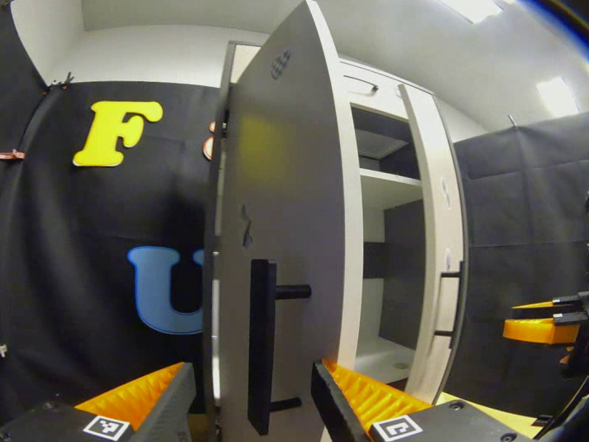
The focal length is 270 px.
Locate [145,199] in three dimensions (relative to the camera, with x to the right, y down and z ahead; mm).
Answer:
(-422, -76, 668)

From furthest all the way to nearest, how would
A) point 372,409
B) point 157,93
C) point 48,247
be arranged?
1. point 157,93
2. point 48,247
3. point 372,409

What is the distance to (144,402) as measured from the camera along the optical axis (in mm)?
76

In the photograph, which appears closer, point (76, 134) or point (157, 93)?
point (76, 134)

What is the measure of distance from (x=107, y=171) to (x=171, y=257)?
357mm

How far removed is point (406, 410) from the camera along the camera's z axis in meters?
0.08

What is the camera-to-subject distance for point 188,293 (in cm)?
67.5

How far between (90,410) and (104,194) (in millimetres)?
750

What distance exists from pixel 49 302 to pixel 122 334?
0.26 metres

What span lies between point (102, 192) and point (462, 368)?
1778 millimetres

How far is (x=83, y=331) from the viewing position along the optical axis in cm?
51.8

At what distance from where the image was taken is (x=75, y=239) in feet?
1.84

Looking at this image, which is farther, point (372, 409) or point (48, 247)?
point (48, 247)

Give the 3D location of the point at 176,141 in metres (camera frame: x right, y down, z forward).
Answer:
(-0.358, -0.289, 0.736)

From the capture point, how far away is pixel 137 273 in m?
0.63

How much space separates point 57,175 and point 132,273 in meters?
0.44

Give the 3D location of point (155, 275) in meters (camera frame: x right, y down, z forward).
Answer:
(-0.382, 0.169, 0.647)

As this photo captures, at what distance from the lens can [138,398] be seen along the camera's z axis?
3.04 inches

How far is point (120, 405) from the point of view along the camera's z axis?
6.8 centimetres

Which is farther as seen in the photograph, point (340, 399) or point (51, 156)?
point (51, 156)

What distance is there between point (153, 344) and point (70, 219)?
0.49 metres

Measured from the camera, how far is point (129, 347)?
0.57 m

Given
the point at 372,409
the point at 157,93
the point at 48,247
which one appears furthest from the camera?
the point at 157,93
